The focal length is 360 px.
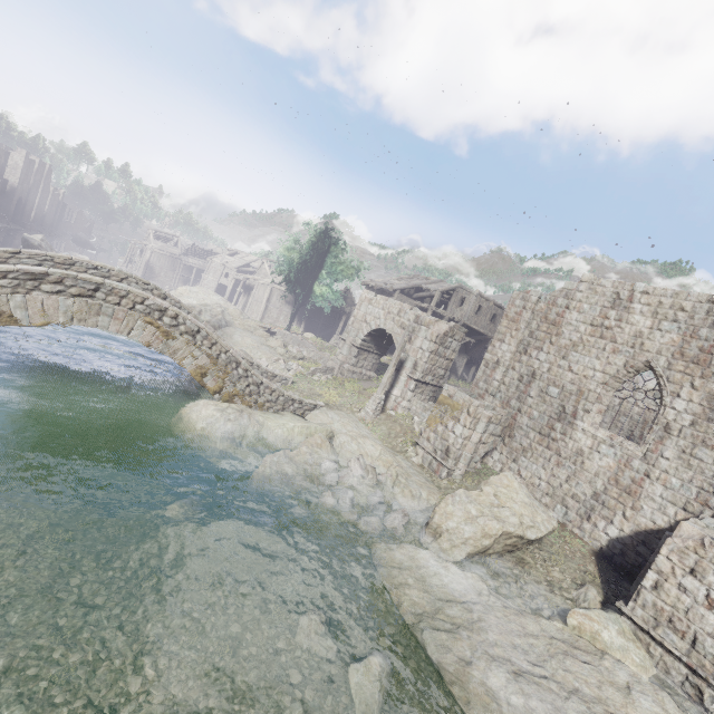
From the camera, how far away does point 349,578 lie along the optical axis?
959cm

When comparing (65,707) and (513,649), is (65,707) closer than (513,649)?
Yes

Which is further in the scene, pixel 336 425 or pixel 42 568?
pixel 336 425

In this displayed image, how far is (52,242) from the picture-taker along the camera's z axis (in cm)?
6962

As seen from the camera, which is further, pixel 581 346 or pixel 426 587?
pixel 581 346

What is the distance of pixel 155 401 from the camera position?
16094mm

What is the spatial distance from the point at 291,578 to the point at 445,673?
4.00 m

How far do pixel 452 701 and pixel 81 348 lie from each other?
2194 centimetres

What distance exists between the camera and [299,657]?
727cm

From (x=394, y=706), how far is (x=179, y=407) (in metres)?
12.5

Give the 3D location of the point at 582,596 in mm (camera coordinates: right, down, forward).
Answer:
(6694, 7091, 10578)

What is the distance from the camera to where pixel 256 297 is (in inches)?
1922

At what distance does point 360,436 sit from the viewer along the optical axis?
16812 millimetres

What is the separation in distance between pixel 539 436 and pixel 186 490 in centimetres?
1382

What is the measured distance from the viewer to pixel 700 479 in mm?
11312

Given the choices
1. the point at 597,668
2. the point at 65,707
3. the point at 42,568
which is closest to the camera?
the point at 65,707

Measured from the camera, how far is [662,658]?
29.3ft

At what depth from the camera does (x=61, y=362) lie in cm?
1670

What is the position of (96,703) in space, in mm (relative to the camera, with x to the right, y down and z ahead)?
(-4113, 5469, 5637)

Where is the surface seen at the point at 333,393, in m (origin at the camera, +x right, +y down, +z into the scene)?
(-1.45, 2.19, 21.53)

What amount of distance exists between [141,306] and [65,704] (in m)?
10.5

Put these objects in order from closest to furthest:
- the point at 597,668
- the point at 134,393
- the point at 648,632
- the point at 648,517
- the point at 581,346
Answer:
the point at 597,668 → the point at 648,632 → the point at 648,517 → the point at 581,346 → the point at 134,393

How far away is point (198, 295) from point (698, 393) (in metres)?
44.4
